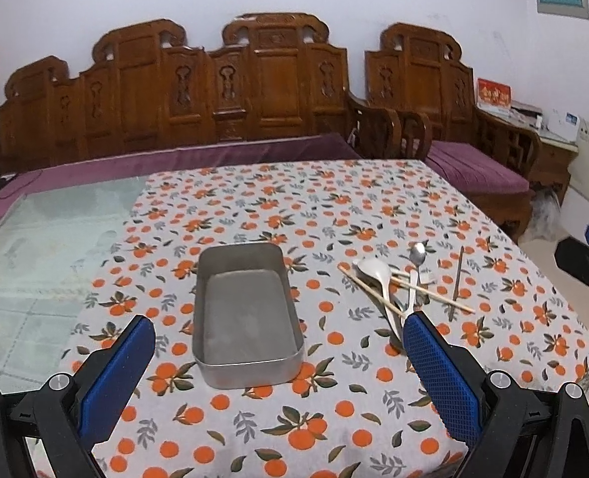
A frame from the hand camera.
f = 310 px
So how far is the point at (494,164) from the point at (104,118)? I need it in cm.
195.2 centimeters
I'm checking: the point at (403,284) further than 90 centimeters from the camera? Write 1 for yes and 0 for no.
0
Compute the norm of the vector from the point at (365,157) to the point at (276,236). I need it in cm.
82.0 centimeters
